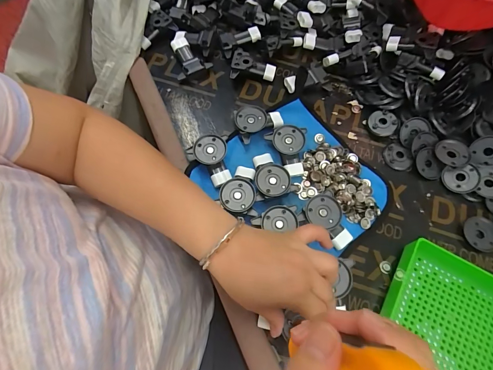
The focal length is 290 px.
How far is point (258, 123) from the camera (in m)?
0.39
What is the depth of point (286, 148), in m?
0.38
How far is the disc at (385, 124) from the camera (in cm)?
41.5
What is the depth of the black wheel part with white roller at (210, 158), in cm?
38.2
